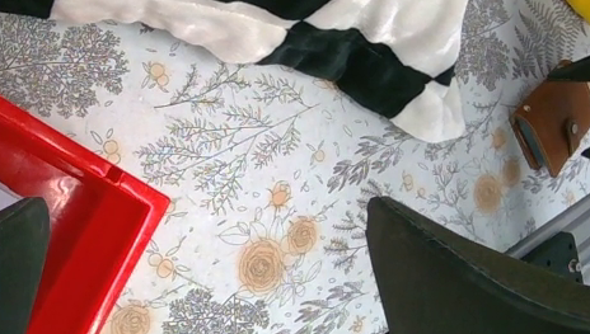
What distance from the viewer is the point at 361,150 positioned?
0.468 metres

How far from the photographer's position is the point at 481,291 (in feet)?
0.303

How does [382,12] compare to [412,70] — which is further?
[412,70]

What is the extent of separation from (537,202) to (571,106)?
0.106m

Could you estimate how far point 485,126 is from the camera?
21.95 inches

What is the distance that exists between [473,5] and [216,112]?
29.6 cm

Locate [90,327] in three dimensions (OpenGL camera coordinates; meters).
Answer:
(-0.102, -0.080, -0.265)

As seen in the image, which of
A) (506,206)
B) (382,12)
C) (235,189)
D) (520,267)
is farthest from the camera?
(506,206)

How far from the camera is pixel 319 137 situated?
0.443 m

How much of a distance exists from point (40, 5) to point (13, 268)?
204 millimetres

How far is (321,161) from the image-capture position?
17.50 inches

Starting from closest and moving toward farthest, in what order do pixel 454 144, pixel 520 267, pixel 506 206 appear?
pixel 520 267 → pixel 454 144 → pixel 506 206

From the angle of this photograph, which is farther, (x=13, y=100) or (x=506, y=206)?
(x=506, y=206)

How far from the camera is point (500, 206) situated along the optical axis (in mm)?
575

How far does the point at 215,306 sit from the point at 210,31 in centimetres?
19.5

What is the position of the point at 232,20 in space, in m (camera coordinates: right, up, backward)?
(-0.039, 0.089, -0.326)

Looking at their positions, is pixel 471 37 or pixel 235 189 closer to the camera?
pixel 235 189

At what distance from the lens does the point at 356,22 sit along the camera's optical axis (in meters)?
0.372

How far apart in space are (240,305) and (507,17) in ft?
1.289

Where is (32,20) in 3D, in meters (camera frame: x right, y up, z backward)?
(-0.161, 0.090, -0.312)

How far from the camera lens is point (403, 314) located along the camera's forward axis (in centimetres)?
12.8

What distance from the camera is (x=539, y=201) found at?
0.612 m

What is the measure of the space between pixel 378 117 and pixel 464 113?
0.354ft
